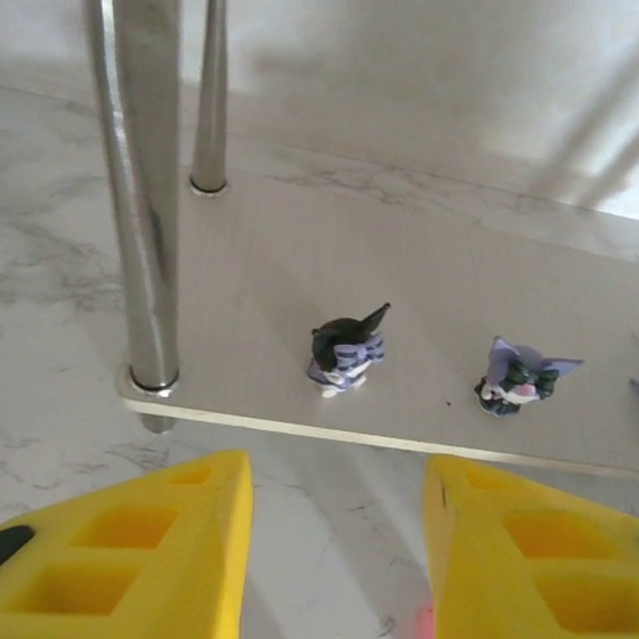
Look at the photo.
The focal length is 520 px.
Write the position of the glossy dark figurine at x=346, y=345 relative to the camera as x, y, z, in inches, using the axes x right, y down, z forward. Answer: (0.2, 0.6, 10.9)
